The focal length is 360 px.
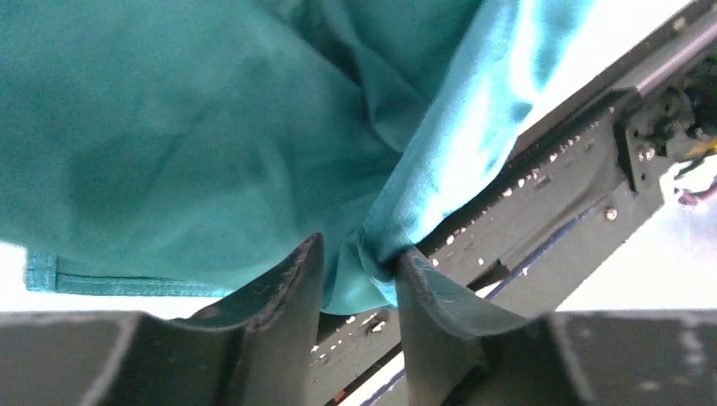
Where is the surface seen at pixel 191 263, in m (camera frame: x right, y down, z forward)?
(-0.077, 0.027, 0.166)

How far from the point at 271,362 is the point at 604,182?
1.017 feet

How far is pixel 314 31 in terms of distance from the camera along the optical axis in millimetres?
170

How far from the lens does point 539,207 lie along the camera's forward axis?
0.866 ft

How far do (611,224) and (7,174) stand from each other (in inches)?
14.98

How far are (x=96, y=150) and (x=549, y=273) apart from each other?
29.5 cm

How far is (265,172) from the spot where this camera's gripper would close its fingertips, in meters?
0.059

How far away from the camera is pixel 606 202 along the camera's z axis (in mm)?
292

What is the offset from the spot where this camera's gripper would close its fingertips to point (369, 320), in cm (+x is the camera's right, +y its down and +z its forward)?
(0.7, 5.3, 7.3)

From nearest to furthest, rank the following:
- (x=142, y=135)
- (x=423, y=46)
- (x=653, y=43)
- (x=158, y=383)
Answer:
(x=158, y=383), (x=142, y=135), (x=423, y=46), (x=653, y=43)

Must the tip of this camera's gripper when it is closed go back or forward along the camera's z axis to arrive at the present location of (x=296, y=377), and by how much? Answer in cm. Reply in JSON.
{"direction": "back", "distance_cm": 5.5}

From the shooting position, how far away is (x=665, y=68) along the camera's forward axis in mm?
294

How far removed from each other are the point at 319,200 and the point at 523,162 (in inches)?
6.12

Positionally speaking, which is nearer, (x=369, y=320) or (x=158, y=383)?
(x=158, y=383)

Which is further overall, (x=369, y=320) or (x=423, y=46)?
(x=369, y=320)

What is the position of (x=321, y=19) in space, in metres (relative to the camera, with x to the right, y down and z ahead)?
(-0.018, -0.086, 0.168)

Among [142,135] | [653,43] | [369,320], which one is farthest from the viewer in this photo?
[653,43]

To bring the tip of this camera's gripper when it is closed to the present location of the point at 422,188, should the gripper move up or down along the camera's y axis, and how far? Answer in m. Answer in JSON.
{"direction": "up", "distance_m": 0.023}

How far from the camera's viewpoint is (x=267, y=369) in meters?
0.066

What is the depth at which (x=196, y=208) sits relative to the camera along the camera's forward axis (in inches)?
6.40

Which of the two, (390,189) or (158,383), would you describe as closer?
(158,383)

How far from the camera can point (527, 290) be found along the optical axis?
27.3 cm

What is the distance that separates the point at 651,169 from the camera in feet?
0.994

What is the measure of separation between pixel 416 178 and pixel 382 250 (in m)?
0.029

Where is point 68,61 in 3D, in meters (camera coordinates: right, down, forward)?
(-0.108, -0.053, 0.134)

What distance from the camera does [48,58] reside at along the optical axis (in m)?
0.132
